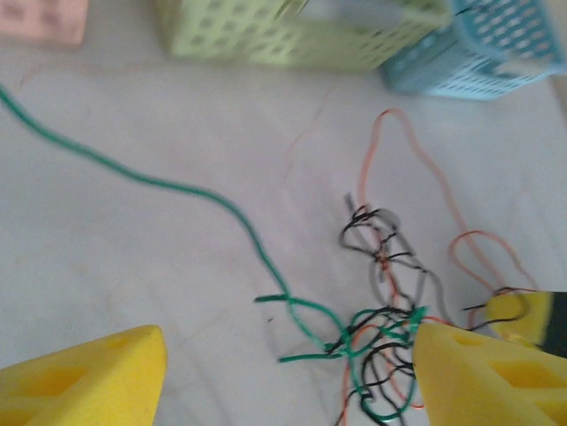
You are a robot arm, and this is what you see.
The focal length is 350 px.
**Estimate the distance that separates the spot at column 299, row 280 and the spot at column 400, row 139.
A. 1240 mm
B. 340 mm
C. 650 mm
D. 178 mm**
D. 178 mm

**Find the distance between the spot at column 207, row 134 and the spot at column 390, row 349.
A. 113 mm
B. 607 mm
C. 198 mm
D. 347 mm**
C. 198 mm

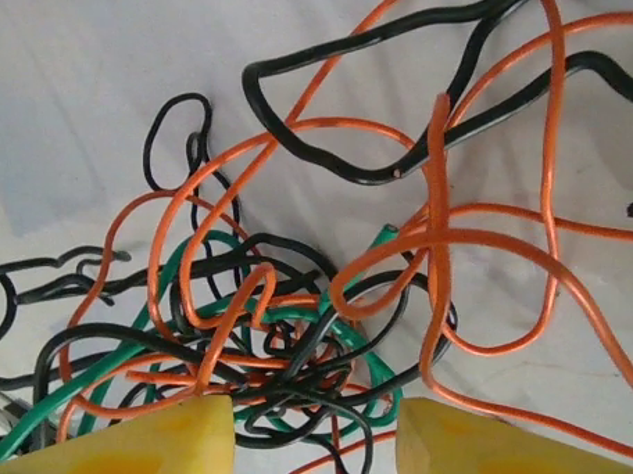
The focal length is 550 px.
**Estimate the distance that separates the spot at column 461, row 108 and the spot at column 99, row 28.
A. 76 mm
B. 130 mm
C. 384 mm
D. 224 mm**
B. 130 mm

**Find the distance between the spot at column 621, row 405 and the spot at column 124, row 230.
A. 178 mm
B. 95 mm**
A. 178 mm

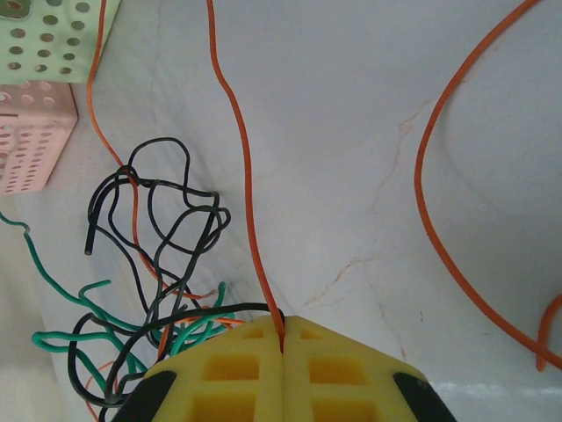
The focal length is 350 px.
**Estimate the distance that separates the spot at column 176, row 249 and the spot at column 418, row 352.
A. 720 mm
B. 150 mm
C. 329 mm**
B. 150 mm

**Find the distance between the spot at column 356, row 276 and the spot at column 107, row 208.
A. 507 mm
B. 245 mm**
B. 245 mm

